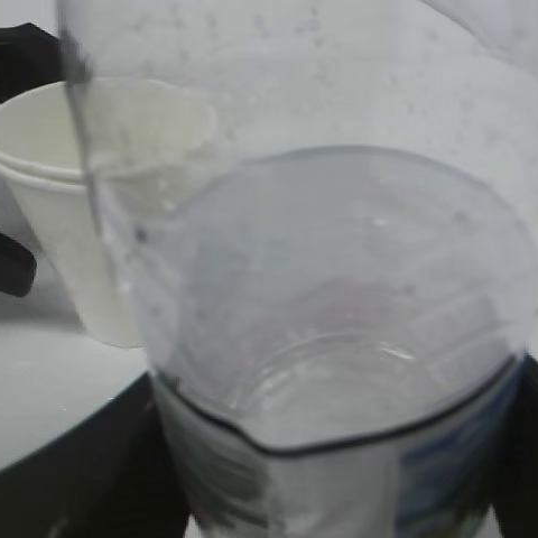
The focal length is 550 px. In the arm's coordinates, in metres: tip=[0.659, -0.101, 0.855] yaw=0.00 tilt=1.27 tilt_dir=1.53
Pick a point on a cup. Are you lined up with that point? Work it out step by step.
Cup: at (53, 191)
Spot straight below the gripper: (301, 527)
Error right in the image ≈ -0.093 m
Error up in the image ≈ 0.081 m
Image right, in the arm's axes = (cos(yaw), sin(yaw)) = (cos(0.00), sin(0.00)) = (1.000, 0.000)
Image up, in the arm's axes = (-sin(yaw), cos(yaw)) = (0.000, 1.000)
Move = error right × image right + error up × image up = -0.093 × (1.000, 0.000) + 0.081 × (0.000, 1.000) = (-0.093, 0.081) m
New position = tip + move = (0.659, -0.101) + (-0.093, 0.081) = (0.566, -0.020) m
Length of the move = √((-0.093)² + 0.081²) = 0.123 m
Lined up (within 0.02 m)? 0.123 ≥ 0.02, so no
